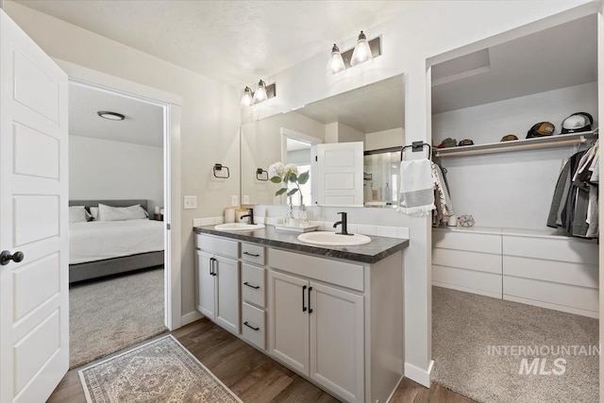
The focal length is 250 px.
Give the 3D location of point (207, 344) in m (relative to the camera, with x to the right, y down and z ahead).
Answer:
(-0.76, 1.14, 2.02)

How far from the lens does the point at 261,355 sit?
6.12ft

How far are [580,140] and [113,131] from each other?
270 inches

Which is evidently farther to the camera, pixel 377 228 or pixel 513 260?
pixel 513 260

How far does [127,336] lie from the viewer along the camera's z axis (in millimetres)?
2105

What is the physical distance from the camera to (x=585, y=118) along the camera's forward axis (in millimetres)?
2477

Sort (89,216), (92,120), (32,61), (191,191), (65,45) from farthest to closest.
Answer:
(89,216)
(92,120)
(191,191)
(65,45)
(32,61)

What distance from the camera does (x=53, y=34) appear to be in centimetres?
169

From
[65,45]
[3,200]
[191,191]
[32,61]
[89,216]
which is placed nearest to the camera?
[3,200]

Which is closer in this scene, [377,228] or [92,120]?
[377,228]

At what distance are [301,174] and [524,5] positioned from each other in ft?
5.50

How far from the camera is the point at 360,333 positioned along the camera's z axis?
1268 millimetres

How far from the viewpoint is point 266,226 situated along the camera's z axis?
246 cm

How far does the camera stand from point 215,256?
214cm

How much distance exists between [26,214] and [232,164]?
1663 mm

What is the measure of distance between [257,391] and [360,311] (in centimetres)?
85

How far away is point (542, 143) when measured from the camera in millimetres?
2682

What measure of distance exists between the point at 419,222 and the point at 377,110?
0.85 m

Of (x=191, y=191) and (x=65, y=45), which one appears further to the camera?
(x=191, y=191)

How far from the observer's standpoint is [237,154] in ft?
9.15

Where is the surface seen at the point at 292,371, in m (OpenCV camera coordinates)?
(-0.07, 1.13, 1.68)

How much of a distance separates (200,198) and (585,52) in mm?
3547

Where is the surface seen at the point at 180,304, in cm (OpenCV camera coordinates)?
(-111, 94, 230)
